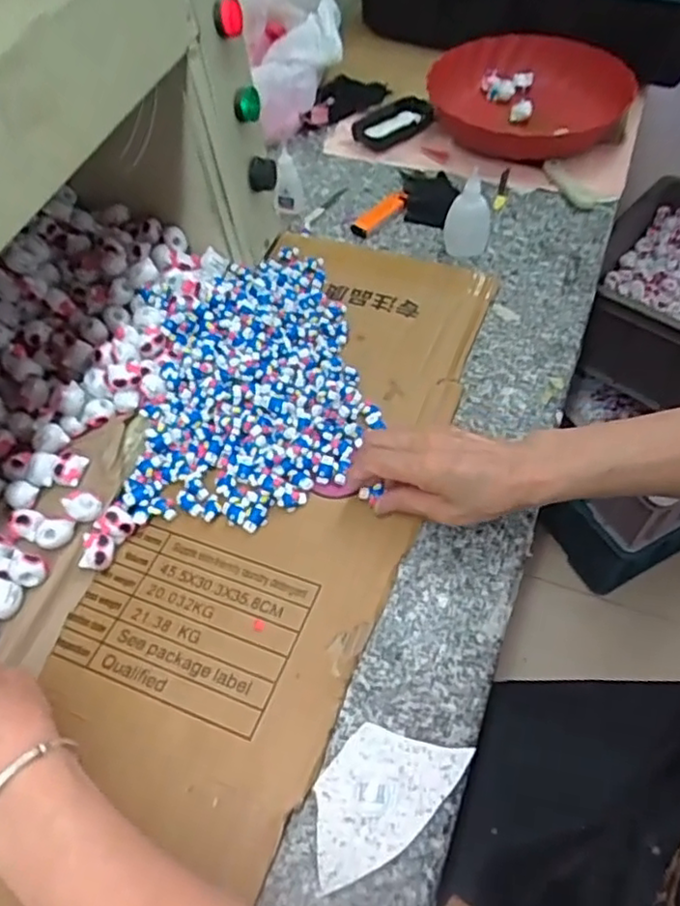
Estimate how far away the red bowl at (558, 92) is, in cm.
78.5
